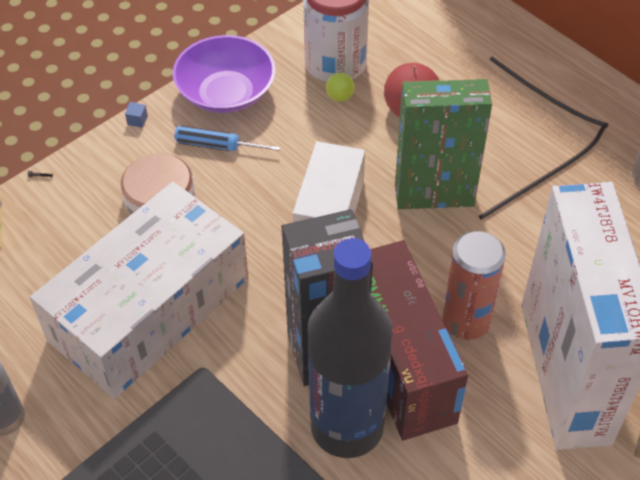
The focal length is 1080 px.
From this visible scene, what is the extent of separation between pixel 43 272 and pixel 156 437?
0.261 meters

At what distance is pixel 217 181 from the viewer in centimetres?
130.9

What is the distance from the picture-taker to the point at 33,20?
2373 millimetres

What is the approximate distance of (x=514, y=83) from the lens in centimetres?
140.6

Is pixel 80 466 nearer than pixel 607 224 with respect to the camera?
No

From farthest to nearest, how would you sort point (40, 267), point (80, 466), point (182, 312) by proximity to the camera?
point (40, 267)
point (182, 312)
point (80, 466)

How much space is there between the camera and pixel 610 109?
137.7cm

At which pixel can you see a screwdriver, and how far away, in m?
(211, 139), 1.325 m

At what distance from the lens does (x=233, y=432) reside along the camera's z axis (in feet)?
3.594

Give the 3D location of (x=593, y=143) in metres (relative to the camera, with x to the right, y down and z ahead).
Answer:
(0.338, -0.119, 1.335)

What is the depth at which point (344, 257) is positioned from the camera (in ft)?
2.852

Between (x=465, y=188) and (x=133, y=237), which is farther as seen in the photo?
(x=465, y=188)

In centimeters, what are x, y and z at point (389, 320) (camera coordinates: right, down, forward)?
(6.2, 7.2, 96.2)

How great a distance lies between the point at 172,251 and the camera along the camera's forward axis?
113.9 cm

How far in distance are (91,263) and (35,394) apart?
0.151 metres

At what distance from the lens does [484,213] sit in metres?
1.270

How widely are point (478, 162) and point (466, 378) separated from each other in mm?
289

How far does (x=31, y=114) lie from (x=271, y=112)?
0.985 metres
